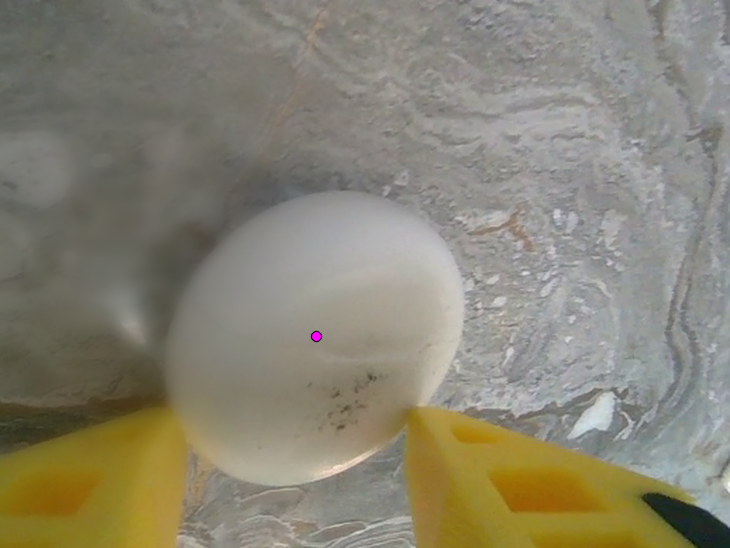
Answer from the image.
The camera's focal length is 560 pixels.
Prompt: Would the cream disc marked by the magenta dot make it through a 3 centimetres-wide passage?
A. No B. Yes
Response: A

